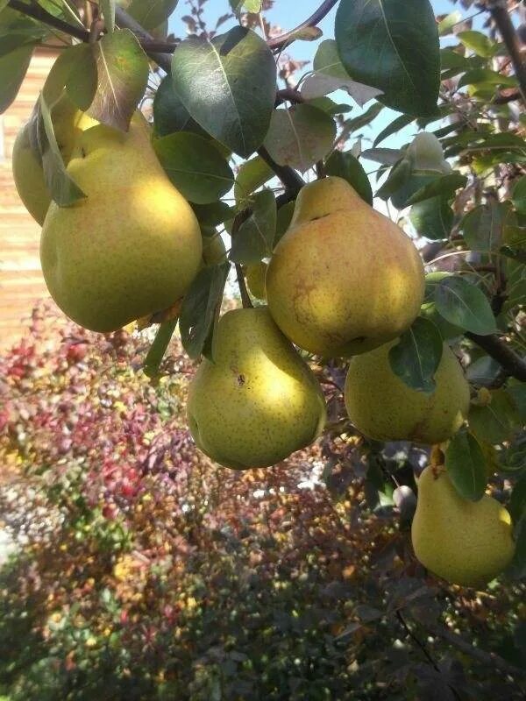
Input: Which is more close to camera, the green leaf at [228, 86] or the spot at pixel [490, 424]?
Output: green leaf at [228, 86]
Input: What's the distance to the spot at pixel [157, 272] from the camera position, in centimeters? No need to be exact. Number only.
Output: 43
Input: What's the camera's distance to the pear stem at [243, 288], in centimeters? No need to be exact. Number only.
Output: 52
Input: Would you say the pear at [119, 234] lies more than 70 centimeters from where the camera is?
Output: no
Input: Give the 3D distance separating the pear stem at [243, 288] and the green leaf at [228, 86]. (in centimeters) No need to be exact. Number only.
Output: 13
